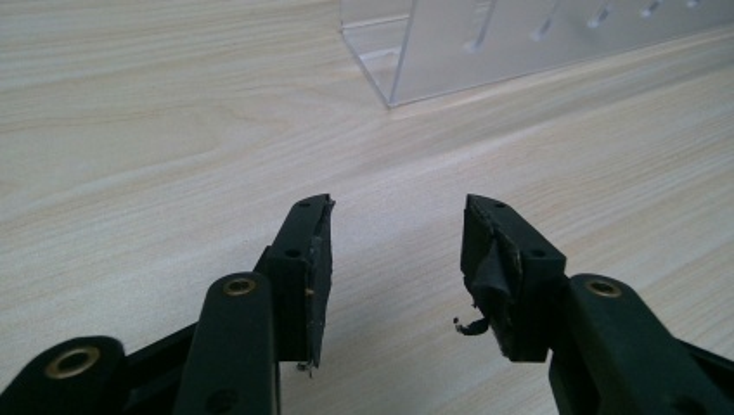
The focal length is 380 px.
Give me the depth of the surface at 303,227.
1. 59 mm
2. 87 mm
2. 87 mm
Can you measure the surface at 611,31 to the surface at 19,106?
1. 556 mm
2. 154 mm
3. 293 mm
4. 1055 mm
3. 293 mm
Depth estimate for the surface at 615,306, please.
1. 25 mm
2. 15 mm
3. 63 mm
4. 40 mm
3. 63 mm
